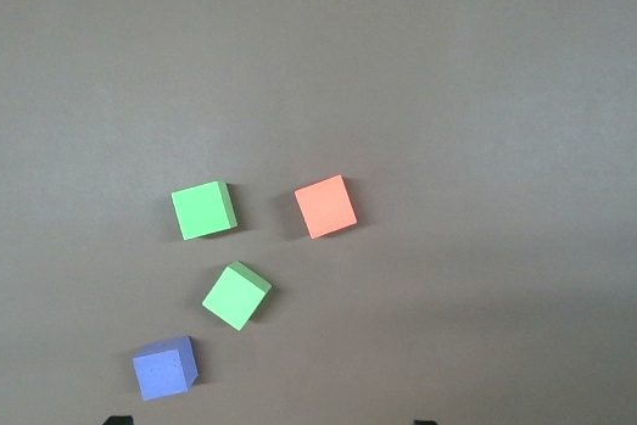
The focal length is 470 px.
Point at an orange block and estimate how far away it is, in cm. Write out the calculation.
Position in the image: (325, 202)
Edges: (317, 183), (334, 230)
Apparent size = sqrt((334 - 317)**2 + (230 - 183)**2) = 50 px
Real size ~ 6.1 cm
Depth = focal length * real size / apparent size = 470 * 6.1 / 50 = 57.3 cm
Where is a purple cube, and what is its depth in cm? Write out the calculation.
Position in the image: (166, 367)
Edges: (137, 374), (194, 361)
Apparent size = sqrt((194 - 137)**2 + (374 - 361)**2) = 58 px
Real size ~ 7.6 cm
Depth = focal length * real size / apparent size = 470 * 7.6 / 58 = 61.6 cm
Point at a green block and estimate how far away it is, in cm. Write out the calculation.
Position in the image: (239, 291)
Edges: (217, 280), (256, 308)
Apparent size = sqrt((256 - 217)**2 + (308 - 280)**2) = 48 px
Real size ~ 6.1 cm
Depth = focal length * real size / apparent size = 470 * 6.1 / 48 = 59.7 cm
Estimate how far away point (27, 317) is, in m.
0.667
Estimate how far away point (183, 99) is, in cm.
62.2
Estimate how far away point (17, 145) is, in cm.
63.4
